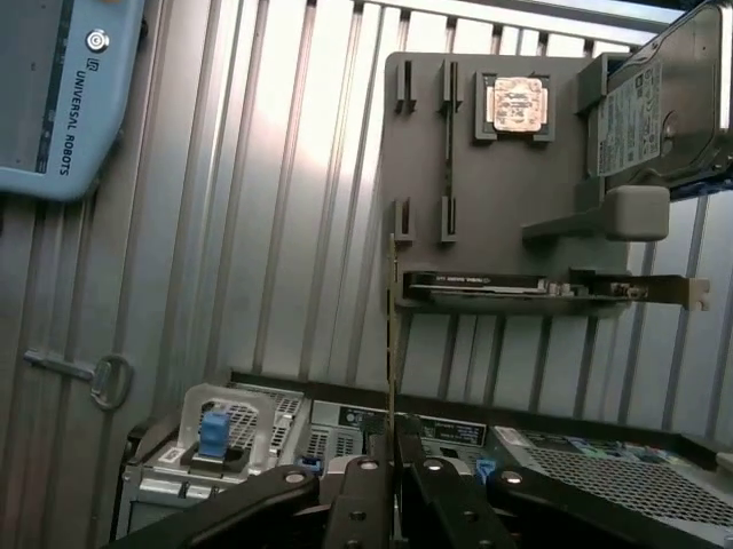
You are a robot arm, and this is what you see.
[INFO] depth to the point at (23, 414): 37.6 cm
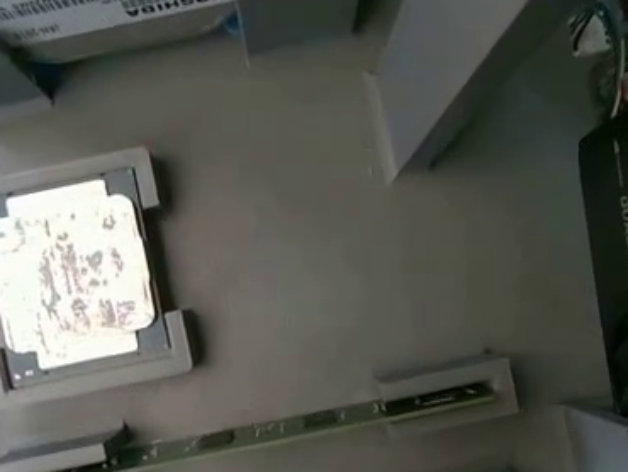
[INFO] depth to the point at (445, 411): 17.7 cm
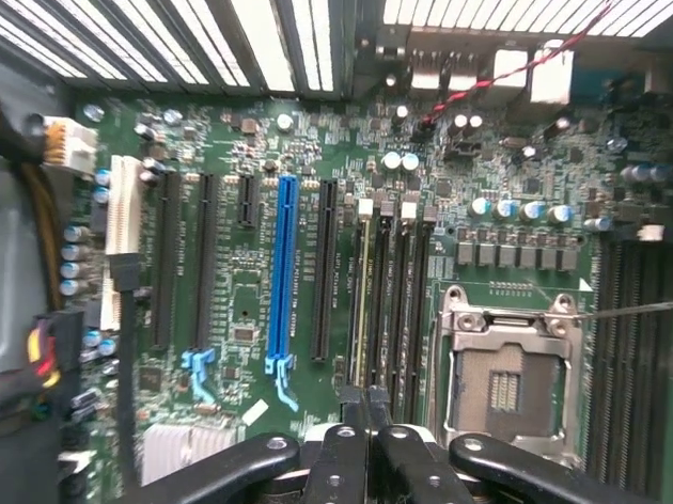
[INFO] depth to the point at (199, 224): 21.4 cm
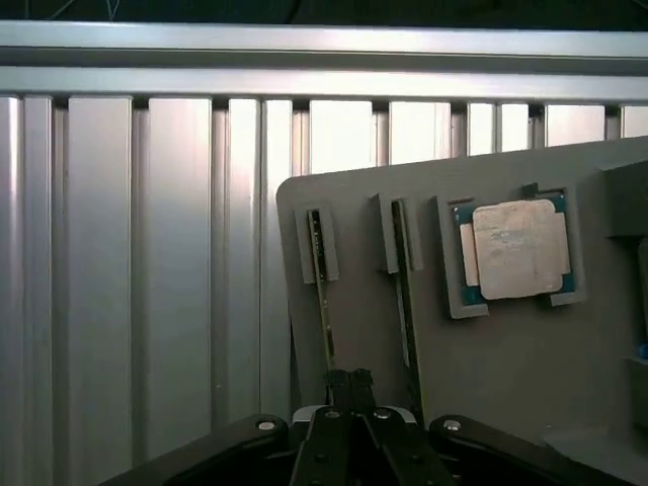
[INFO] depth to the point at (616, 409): 19.6 cm
